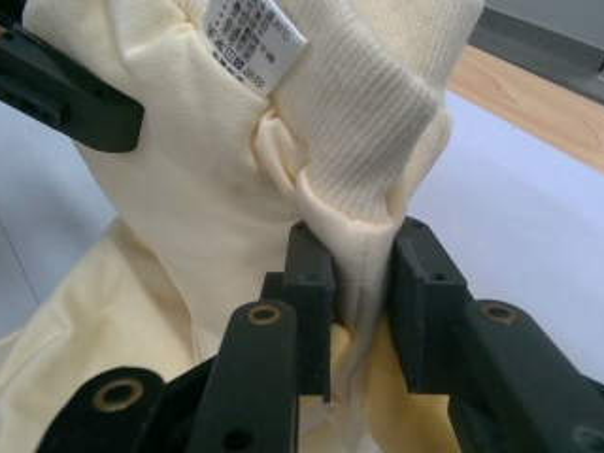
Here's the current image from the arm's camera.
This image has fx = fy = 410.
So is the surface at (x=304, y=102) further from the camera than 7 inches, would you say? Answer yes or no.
No.

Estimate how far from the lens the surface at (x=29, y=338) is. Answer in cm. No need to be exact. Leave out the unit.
19

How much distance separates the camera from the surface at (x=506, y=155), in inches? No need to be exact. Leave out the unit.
10

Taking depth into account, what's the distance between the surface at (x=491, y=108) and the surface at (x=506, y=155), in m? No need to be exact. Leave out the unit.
0.08

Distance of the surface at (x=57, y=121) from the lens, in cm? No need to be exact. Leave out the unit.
10

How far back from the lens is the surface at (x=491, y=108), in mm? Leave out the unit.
324

